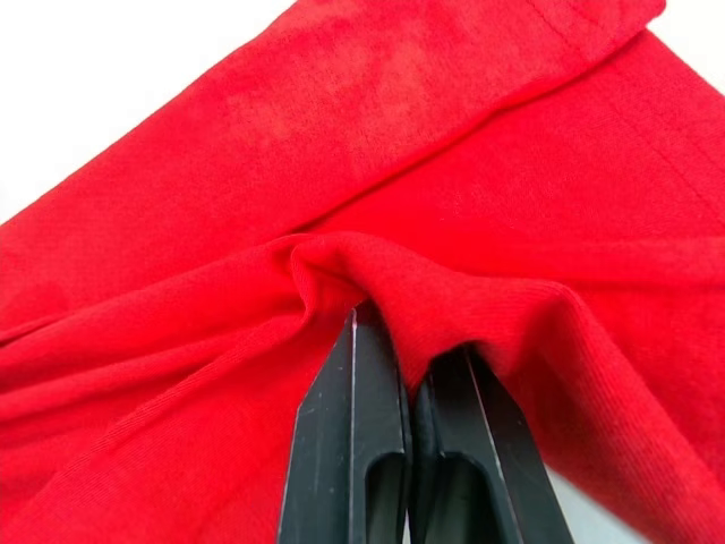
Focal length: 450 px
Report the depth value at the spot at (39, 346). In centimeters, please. 10.8 centimetres
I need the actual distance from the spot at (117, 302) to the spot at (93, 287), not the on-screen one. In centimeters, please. 1.7 centimetres
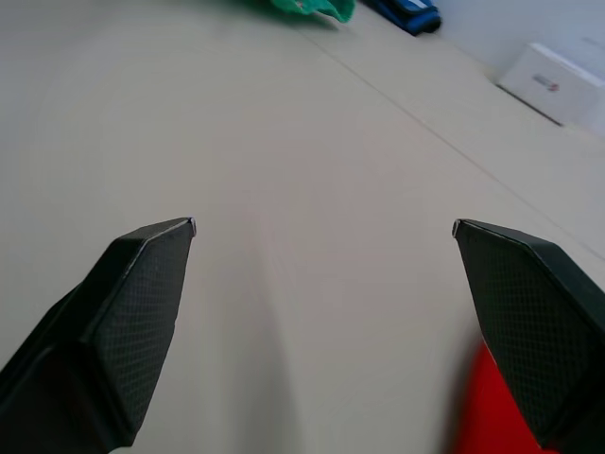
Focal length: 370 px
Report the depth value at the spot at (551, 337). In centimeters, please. 6.2 centimetres
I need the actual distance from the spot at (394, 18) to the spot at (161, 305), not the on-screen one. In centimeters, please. 63.6 centimetres
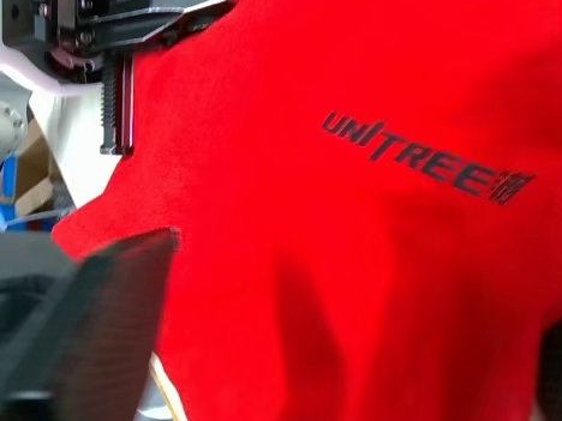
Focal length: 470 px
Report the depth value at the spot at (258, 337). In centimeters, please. 14.5 centimetres
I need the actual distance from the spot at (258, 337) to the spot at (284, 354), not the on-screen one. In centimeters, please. 1.2 centimetres
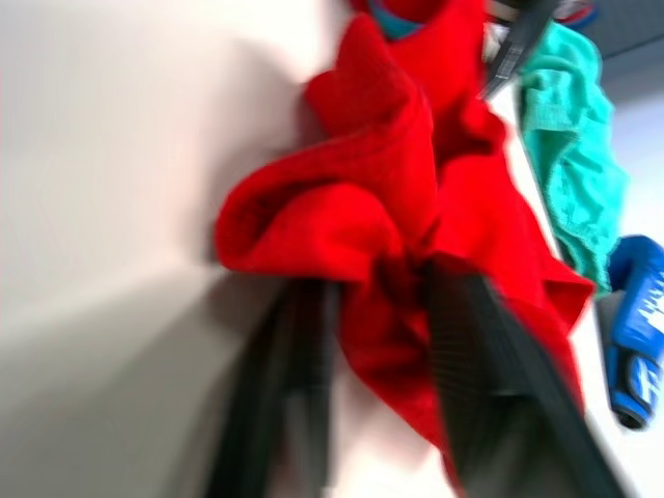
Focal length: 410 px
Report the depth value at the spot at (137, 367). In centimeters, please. 6.9 centimetres
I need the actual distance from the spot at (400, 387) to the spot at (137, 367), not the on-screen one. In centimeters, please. 5.9 centimetres
